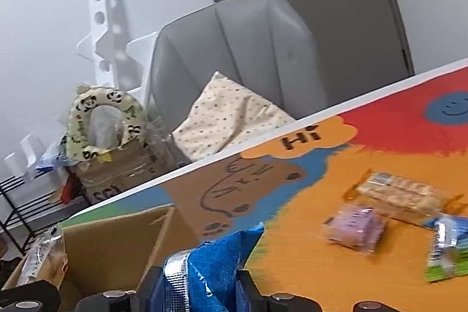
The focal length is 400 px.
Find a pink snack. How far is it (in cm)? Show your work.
Pixel: (356, 226)
Endpoints: (347, 248), (361, 206)
Apparent span = √((361 - 347)² + (248 - 206)²) = 44 px
True span ≈ 3.7 cm
Depth = focal length · true span / apparent span = 400 · 3.7 / 44 = 33.6 cm
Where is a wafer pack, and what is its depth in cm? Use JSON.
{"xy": [402, 191], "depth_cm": 32.7}
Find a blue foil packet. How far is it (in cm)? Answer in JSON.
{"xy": [209, 282], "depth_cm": 12.8}
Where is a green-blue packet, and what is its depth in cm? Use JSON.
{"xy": [453, 248], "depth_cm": 25.3}
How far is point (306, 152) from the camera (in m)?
0.50
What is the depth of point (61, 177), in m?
2.24
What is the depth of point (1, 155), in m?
2.19
